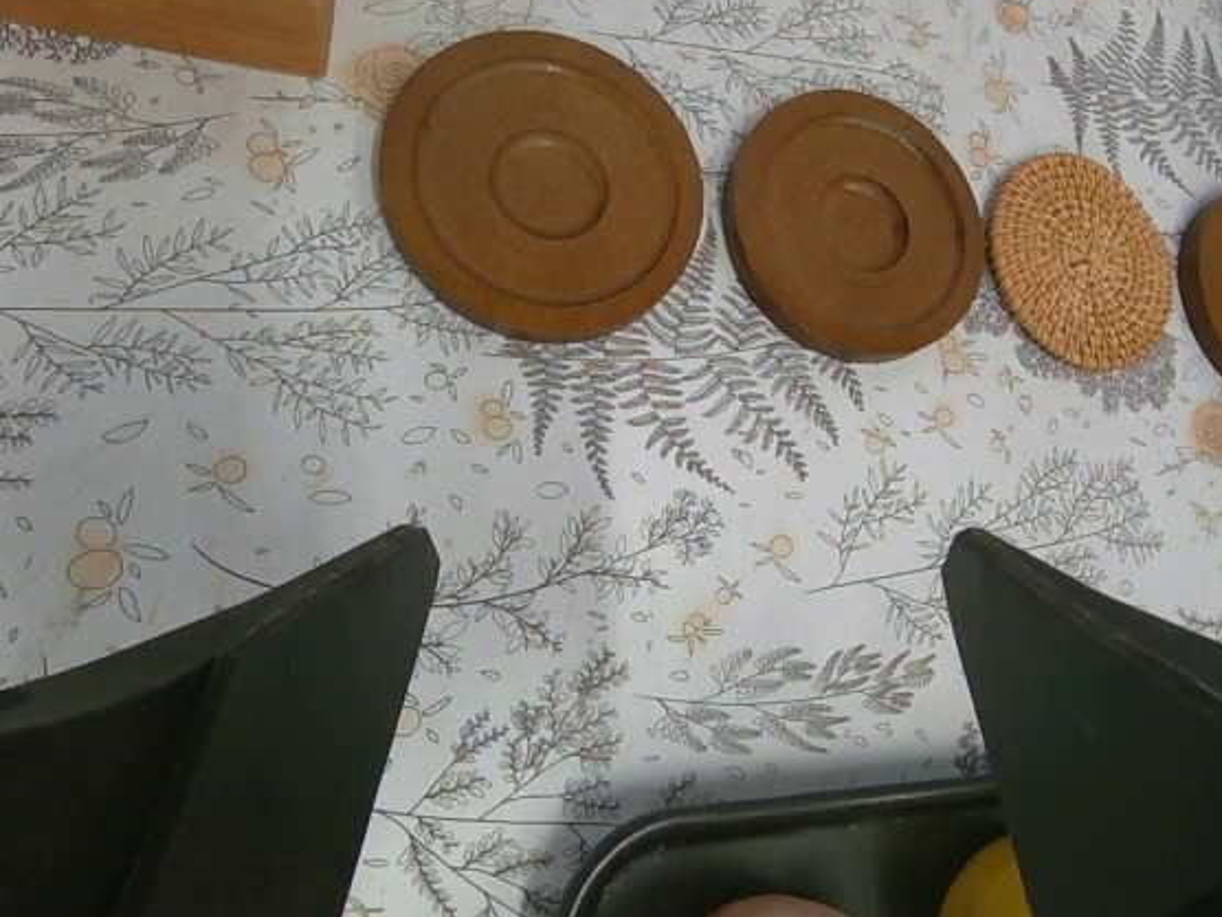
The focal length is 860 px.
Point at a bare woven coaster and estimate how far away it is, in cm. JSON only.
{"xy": [1082, 262], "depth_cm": 36.9}
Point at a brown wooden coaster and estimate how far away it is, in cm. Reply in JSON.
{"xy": [539, 174], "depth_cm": 29.1}
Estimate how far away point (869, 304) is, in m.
0.323
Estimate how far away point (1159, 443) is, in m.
0.371
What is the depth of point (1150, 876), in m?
0.084
